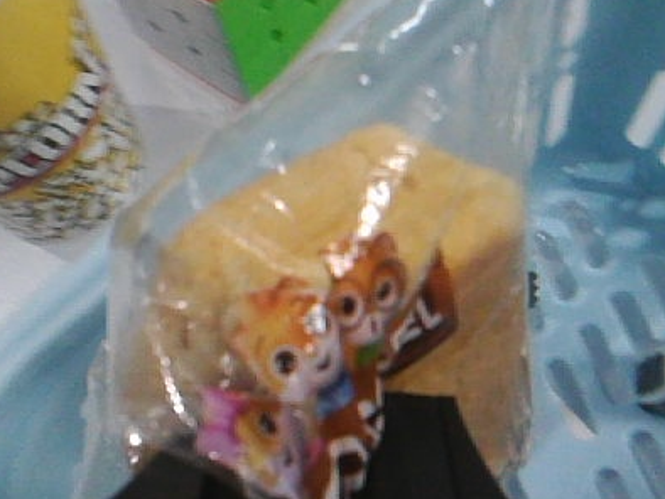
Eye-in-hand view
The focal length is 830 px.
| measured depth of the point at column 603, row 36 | 33cm |
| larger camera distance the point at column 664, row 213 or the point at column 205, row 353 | The point at column 664, row 213 |
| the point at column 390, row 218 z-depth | 11cm |
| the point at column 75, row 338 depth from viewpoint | 22cm |
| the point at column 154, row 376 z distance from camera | 10cm |
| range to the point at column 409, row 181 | 12cm |
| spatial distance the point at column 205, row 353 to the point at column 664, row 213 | 34cm |
